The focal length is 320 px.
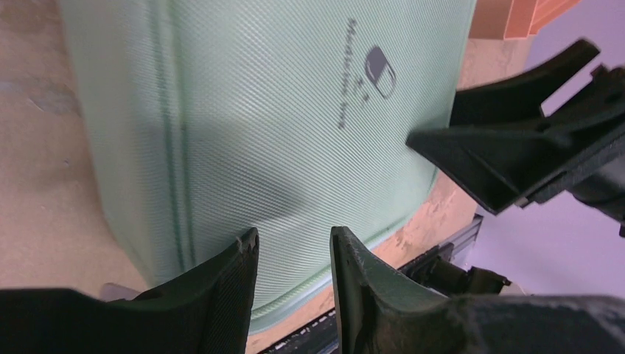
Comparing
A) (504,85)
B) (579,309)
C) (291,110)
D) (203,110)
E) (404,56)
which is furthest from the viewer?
(504,85)

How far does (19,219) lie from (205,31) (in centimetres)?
14.2

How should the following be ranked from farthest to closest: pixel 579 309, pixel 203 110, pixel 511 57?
1. pixel 511 57
2. pixel 203 110
3. pixel 579 309

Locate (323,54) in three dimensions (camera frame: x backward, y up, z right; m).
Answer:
(-0.144, 0.057, 0.003)

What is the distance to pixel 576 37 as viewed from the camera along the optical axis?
0.66 m

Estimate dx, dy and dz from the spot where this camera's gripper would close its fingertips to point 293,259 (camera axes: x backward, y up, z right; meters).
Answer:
(-0.027, -0.019, -0.005)

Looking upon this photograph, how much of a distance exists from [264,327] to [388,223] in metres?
0.12

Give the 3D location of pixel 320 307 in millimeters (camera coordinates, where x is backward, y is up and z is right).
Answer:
(-400, -161, 4)

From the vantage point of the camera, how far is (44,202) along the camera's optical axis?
0.530 ft

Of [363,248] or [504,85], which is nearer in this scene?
[363,248]

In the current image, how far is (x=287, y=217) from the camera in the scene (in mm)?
161

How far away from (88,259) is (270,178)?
130mm

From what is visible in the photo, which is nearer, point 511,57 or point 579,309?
point 579,309

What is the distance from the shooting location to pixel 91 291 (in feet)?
0.63

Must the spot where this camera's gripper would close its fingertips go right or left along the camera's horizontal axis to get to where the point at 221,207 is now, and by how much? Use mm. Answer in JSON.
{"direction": "left", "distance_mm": 32}

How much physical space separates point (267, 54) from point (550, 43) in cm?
82.2

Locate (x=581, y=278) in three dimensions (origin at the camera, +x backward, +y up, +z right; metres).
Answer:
(-0.709, -0.223, 0.600)

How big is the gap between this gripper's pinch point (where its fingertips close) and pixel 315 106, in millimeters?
60

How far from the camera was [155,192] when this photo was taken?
0.12m

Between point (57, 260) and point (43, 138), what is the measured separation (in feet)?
0.23

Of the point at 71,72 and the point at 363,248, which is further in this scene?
the point at 71,72

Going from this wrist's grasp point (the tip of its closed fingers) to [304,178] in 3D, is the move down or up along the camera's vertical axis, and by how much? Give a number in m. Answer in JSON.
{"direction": "up", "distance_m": 0.026}

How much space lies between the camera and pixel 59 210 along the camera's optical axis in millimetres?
167

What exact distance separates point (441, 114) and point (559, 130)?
0.08 m

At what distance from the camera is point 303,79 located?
0.14 meters

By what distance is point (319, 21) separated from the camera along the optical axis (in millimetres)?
135

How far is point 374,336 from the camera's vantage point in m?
0.07
